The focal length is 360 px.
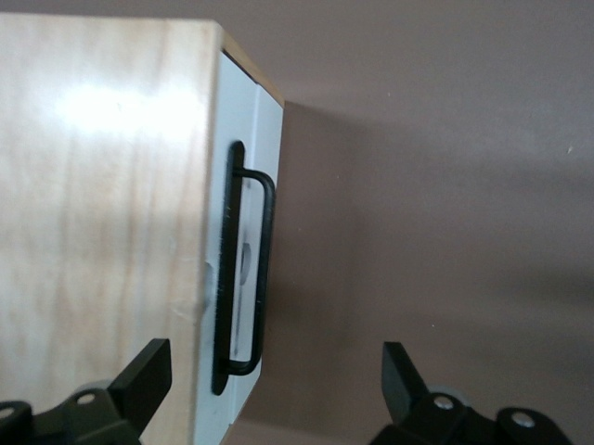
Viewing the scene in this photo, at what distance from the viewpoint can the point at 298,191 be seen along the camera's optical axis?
430 mm

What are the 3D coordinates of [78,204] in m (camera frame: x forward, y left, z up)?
(0.240, 0.149, 0.015)

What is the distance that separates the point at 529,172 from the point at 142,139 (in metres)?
0.384

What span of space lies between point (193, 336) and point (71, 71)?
190 mm

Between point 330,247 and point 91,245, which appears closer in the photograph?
point 91,245

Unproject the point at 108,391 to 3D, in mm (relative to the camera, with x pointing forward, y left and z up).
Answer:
(113, 61, -52)

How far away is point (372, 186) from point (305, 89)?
5.40 inches

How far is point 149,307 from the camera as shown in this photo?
241mm

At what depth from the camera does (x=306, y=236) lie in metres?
0.433

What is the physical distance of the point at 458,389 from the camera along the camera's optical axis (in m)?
0.420

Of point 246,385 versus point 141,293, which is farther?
point 246,385

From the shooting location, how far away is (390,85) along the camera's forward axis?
40.1cm

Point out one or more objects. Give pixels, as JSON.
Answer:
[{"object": "white drawer", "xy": [244, 233]}]

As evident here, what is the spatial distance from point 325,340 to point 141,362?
0.337 meters

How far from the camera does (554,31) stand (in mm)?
370

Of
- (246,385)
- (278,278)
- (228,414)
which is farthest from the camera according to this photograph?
(278,278)

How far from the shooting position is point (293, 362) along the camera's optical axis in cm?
45.0

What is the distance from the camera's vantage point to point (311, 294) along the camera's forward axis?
439mm
